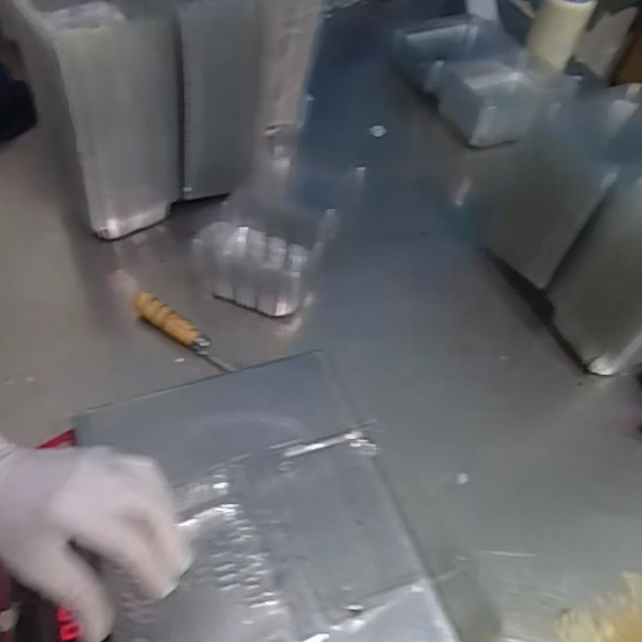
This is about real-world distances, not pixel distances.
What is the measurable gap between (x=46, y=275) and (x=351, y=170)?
0.39 metres

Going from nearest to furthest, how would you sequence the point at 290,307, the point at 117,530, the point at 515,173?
the point at 117,530 < the point at 290,307 < the point at 515,173

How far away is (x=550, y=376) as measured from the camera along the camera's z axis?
0.69 m

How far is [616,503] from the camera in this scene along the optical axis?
61.3 cm

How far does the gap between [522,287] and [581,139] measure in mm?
183

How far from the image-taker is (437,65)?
3.027ft

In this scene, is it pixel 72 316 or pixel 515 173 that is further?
pixel 515 173

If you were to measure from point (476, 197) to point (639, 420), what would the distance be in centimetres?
35.0

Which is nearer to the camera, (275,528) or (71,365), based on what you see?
(275,528)

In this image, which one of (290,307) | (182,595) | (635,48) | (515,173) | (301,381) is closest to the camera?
(182,595)

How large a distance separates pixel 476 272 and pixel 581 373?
0.17 metres

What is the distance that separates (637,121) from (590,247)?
159 mm

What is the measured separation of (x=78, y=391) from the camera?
602 millimetres

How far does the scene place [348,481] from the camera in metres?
0.48

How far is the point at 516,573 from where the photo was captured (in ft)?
1.83

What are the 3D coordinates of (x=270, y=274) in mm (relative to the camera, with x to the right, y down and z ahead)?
(-54, -50, 647)

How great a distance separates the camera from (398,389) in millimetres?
664

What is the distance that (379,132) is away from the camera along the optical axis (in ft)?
2.99

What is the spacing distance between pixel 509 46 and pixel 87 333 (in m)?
0.81

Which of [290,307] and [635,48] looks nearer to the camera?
[290,307]

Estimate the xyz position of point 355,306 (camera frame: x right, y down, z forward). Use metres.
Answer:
(0.040, -0.017, 0.713)

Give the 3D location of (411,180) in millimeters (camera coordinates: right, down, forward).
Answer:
(129, -200, 865)

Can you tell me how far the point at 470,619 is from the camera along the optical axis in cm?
53.3
